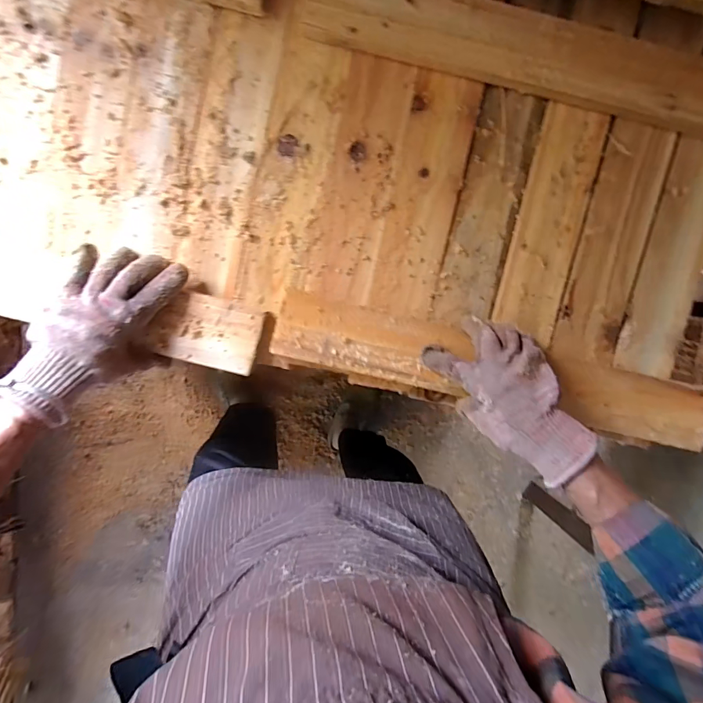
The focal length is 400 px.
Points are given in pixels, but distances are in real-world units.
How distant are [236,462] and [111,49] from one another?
22.62 inches

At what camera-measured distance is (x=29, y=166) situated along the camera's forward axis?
1.330 ft

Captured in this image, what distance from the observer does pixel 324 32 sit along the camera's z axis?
37.1cm

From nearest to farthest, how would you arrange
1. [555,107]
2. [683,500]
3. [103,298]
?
1. [103,298]
2. [555,107]
3. [683,500]

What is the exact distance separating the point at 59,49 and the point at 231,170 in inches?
8.30

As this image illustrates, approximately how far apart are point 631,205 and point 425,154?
24.5 centimetres

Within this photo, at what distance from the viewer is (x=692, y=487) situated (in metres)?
1.238

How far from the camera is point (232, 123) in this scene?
400 millimetres

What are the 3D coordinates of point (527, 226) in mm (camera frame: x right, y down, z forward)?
(200, -143, 428)

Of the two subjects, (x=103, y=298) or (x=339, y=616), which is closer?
(x=339, y=616)

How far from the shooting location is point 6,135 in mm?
398

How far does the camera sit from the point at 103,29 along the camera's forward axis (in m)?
0.382

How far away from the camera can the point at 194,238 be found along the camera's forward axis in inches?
16.57

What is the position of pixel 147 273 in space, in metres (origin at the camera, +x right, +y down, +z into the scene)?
(-0.204, -0.081, 0.396)

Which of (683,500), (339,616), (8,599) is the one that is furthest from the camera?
(683,500)

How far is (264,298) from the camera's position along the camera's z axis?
0.433 m

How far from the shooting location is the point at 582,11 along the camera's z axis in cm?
39.0

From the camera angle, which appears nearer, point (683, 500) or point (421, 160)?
point (421, 160)

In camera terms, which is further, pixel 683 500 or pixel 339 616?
pixel 683 500

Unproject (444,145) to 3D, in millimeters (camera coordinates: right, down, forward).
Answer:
(103, -227, 409)

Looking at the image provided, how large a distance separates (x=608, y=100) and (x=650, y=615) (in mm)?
477

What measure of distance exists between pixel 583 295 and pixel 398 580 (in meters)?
0.356

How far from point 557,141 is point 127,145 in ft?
1.533
